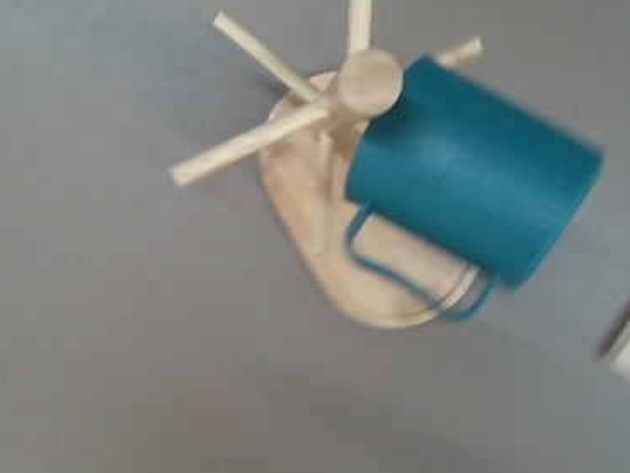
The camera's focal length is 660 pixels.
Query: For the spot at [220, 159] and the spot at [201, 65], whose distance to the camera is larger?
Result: spot at [201, 65]
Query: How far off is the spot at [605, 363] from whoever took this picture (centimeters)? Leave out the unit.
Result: 57.8
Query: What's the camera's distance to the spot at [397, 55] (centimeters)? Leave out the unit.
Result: 53.9
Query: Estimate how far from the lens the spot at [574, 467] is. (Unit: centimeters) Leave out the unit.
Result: 58.8
